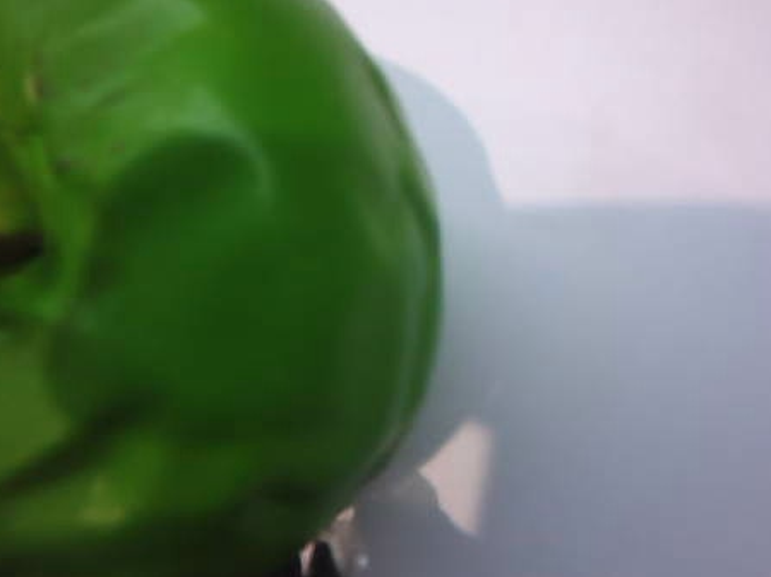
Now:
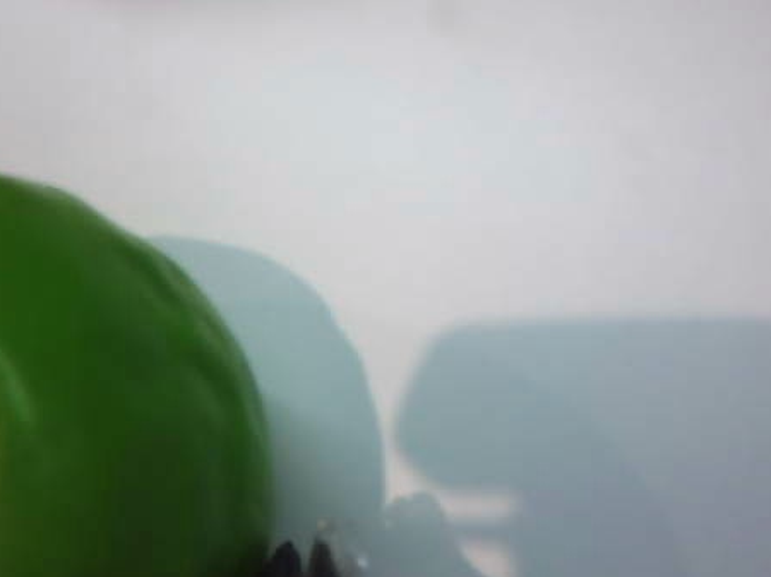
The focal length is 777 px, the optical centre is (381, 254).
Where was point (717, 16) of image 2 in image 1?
out of view
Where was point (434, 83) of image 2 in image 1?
out of view
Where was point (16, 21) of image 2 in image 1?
out of view
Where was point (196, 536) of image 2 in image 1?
on the gripper
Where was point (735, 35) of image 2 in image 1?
out of view
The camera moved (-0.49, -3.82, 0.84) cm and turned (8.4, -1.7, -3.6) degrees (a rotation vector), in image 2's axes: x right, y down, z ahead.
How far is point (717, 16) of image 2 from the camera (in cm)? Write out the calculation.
Same point in image 1: out of view, so can't triangulate
Estimated depth ≈ 14.9 cm
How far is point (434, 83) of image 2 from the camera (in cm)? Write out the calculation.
Same point in image 1: out of view, so can't triangulate
Estimated depth ≈ 15.2 cm
